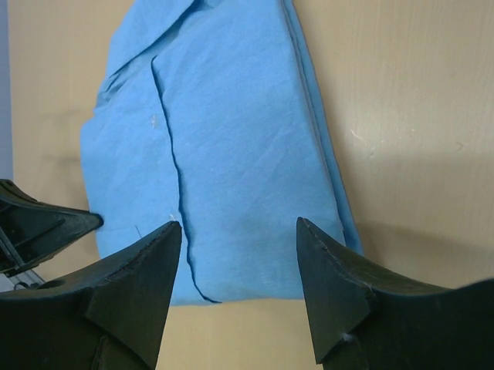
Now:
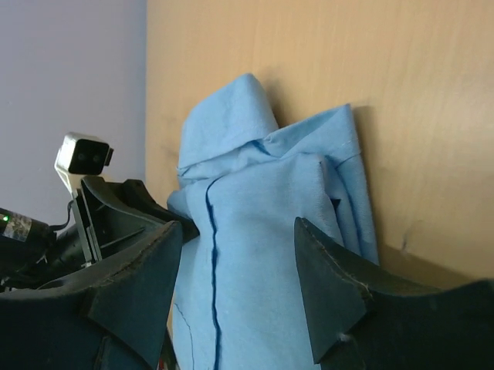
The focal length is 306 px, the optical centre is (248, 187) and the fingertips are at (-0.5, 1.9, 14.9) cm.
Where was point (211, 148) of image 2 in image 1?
[153, 32]
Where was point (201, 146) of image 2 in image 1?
[139, 38]
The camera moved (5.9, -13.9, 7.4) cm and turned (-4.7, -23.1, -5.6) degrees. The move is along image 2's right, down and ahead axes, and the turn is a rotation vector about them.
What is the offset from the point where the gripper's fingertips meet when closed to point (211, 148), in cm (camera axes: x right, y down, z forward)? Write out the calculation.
Same point in image 1: (153, 32)
Lens distortion: small
Without the rotation = (153, 32) rotated by (4.7, 23.1, 5.6) degrees = (295, 2)
Shift in y = 2 - 148 = -146 px
Pixels from centre = 2 - 187 = -185 px
Depth = (focal length * move down - pixels from centre * move ahead) / shift = (306 * (-13.9) - (-185) * 7.4) / (-146) = (-4253.4 - (-1369)) / (-146) = -2884.4 / (-146) = 19.8 cm
Right of the camera = (x - centre x) * depth / focal length = (211 - 248) * 19.8 / 306 = -2.4 cm
Down from the camera = (y - centre y) * depth / focal length = (148 - 187) * 19.8 / 306 = -2.5 cm
Offset = (right, down, depth) - fingertips = (-2.4, -2.5, 19.8) - (-0.5, 1.9, 14.9) = (-1.9, -4.4, 4.9) cm
Would the fingertips close on that exact spot? no
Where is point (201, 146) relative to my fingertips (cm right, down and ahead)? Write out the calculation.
Same point in image 1: (139, 38)
Lens distortion: small
Without the rotation = (139, 38) rotated by (4.7, 23.1, 5.6) degrees = (281, 10)
Shift in y = 10 - 146 = -136 px
Pixels from centre = 10 - 187 = -177 px
Depth = (focal length * move down - pixels from centre * move ahead) / shift = (306 * (-13.9) - (-177) * 7.4) / (-136) = (-4253.4 - (-1309.8)) / (-136) = -2943.6 / (-136) = 21.6 cm
Right of the camera = (x - centre x) * depth / focal length = (201 - 248) * 21.6 / 306 = -3.3 cm
Down from the camera = (y - centre y) * depth / focal length = (146 - 187) * 21.6 / 306 = -2.9 cm
Offset = (right, down, depth) - fingertips = (-3.3, -2.9, 21.6) - (-0.5, 1.9, 14.9) = (-2.8, -4.8, 6.7) cm
Would the fingertips close on that exact spot? no
